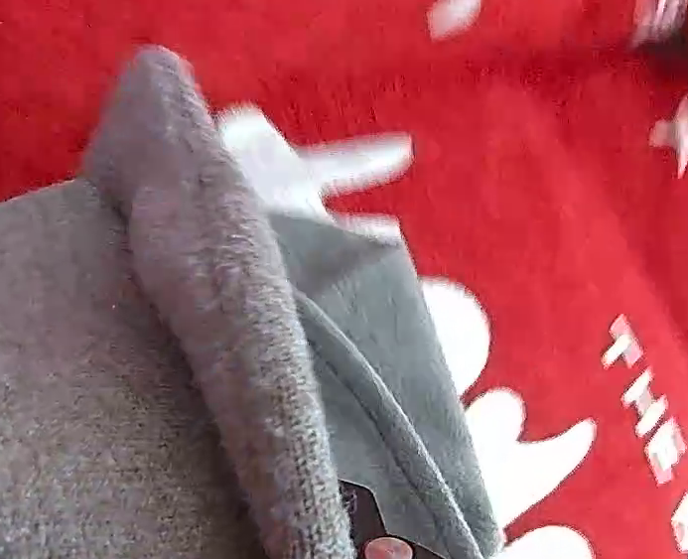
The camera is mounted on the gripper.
What's the distance to point (533, 210) from the camera position? Tell me briefly.
Answer: Point (533, 210) sits about 0.395 meters away.
Seen from the camera, which is farther off, point (307, 186) or point (26, 541)? Tell me briefly.
Answer: Point (307, 186) lies farther out.
is point (637, 189) closer than 0.26 meters to the camera
Answer: No.
So how far away from us is point (468, 307) in this picture? Tell me briefly.
Answer: Maybe 0.339 meters.
